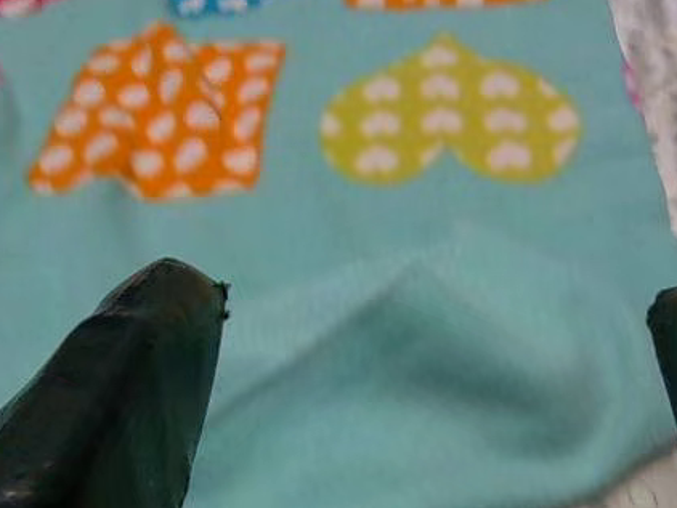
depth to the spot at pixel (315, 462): 21 cm
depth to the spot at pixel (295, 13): 43 cm
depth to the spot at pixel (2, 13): 47 cm
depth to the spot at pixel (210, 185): 32 cm
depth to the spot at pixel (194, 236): 30 cm
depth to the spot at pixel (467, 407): 21 cm
